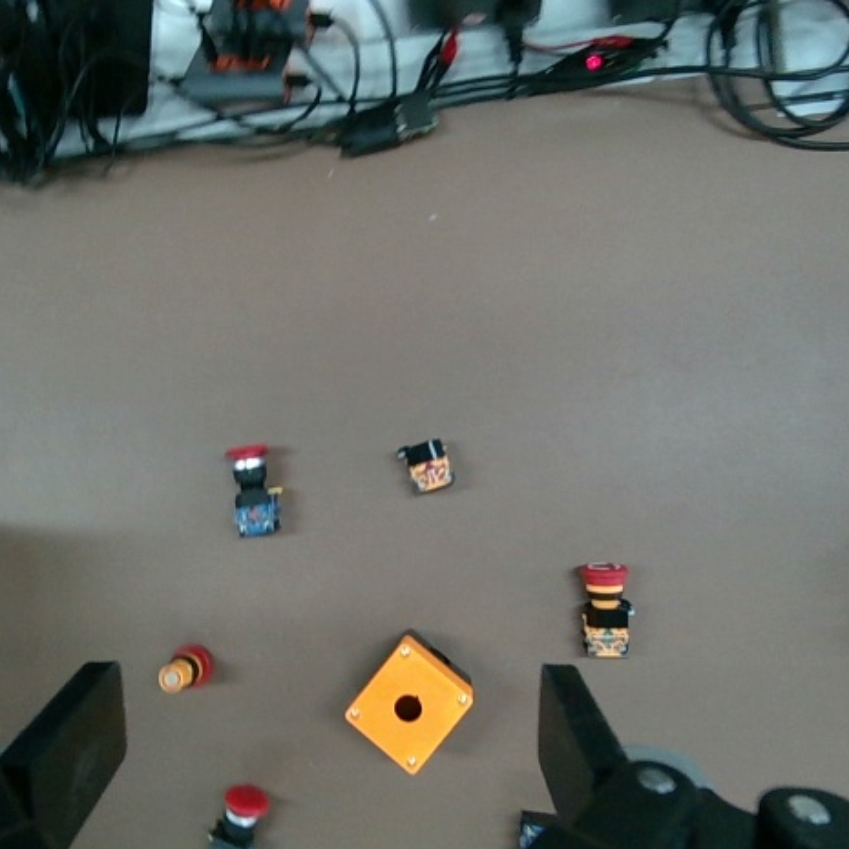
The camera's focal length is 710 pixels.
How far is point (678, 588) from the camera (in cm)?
59.8
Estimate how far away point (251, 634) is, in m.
0.638
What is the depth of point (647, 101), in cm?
62.3
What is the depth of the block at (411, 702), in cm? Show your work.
Real span ≈ 8.5 cm
Endpoints: (377, 745), (446, 660)
Span in the image = √((446 - 377)² + (745 - 660)²) = 109 px
Distance = focal length · real span / span in the image = 710 · 8.5 / 109 = 55.4 cm
